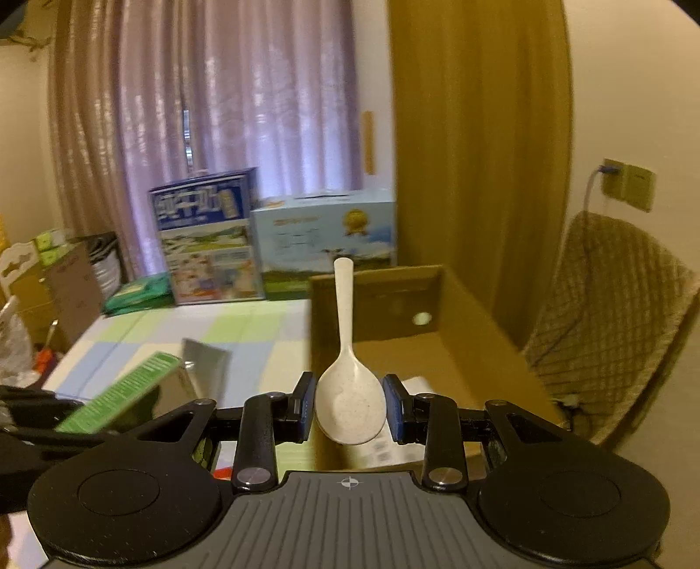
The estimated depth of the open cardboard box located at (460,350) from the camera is 46.6 centimeters.
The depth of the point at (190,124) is 127.5 centimeters.
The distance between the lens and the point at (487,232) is 78.6 centimeters.
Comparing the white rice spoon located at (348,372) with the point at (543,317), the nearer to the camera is the white rice spoon located at (348,372).
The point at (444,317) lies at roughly 52.2 centimeters from the camera.
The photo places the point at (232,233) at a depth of 62.5 centimeters.
